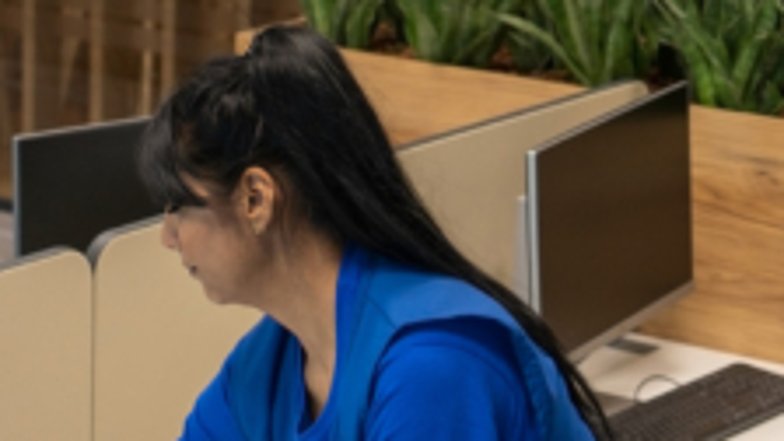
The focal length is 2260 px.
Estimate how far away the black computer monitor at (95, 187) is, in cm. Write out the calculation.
Opposite edges: (13, 206), (158, 206)
Actual size ≈ 20.6 cm
Size in the image = 158 - 13 = 145 px
Depth = focal length · actual size / size in the image = 2260 · 20.6 / 145 = 321.1 cm
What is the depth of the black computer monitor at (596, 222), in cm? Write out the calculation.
Opposite edges: (684, 86), (577, 359)
Actual size ≈ 41.2 cm
Size in the image = √((684 - 577)² + (359 - 86)²) = 293 px
Depth = focal length · actual size / size in the image = 2260 · 41.2 / 293 = 317.8 cm
